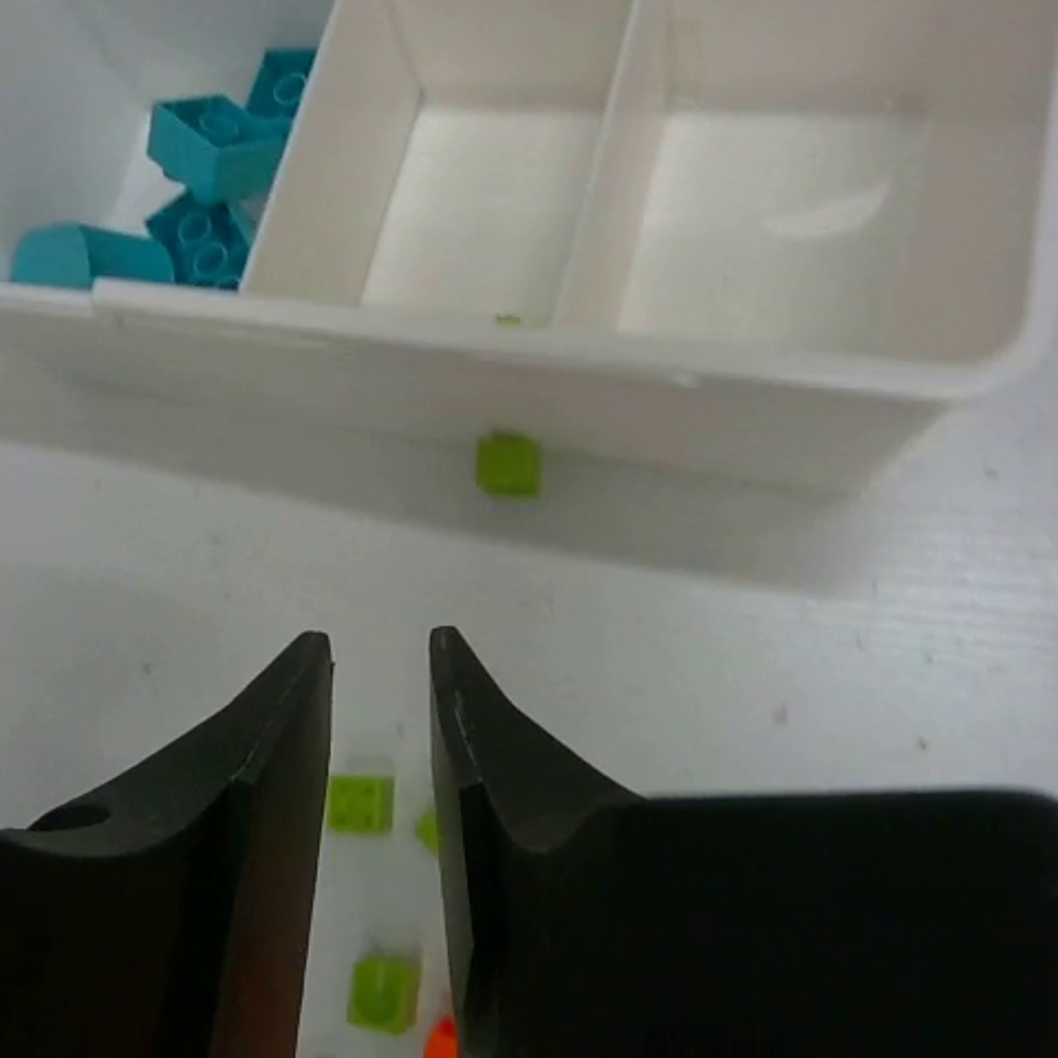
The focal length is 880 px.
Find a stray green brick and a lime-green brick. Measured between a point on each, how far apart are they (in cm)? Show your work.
Stray green brick: at (358, 799), depth ~ 24.6 cm
Lime-green brick: at (384, 979), depth ~ 23.4 cm
Offset across the image ~ 4.6 cm
Depth offset = 24.6 - 23.4 = 1.2 cm
Distance = sqrt(offset across the image**2 + depth offset**2) = sqrt(4.6**2 + 1.2**2) = 4.8 cm
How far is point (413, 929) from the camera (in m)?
0.243
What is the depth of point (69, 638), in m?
0.306
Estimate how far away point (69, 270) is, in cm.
27.7
